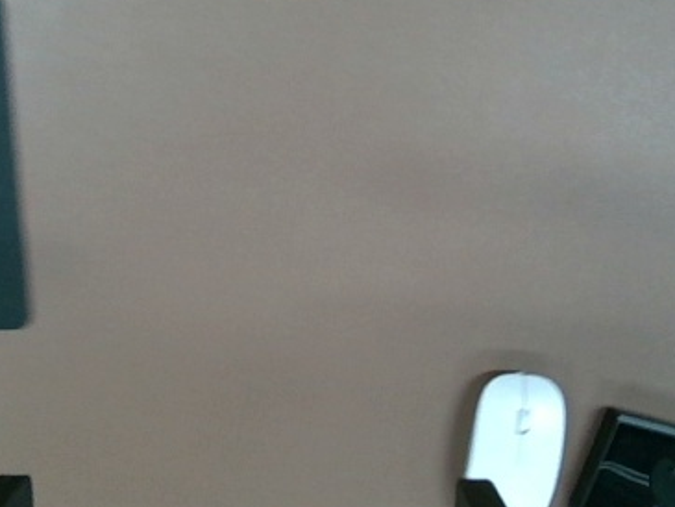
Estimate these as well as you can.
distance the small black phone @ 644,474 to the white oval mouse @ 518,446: 98 mm
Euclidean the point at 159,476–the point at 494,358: 237 mm
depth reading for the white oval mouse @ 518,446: 466 mm
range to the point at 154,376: 462 mm
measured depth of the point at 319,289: 459 mm
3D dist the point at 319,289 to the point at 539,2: 218 mm
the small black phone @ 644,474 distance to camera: 495 mm
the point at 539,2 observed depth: 432 mm
